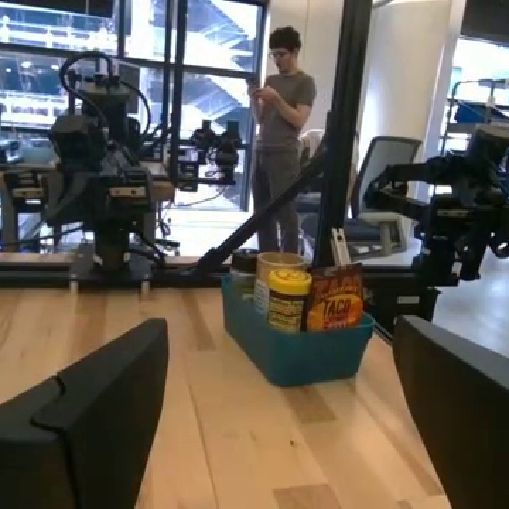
the orange packet at (340,300) side relative to gripper (left/right) ... right
the cans at (287,300) from gripper fingertips ... 36.9 centimetres
the blue bin at (287,354) distance (gripper tips) ... 36.7 centimetres
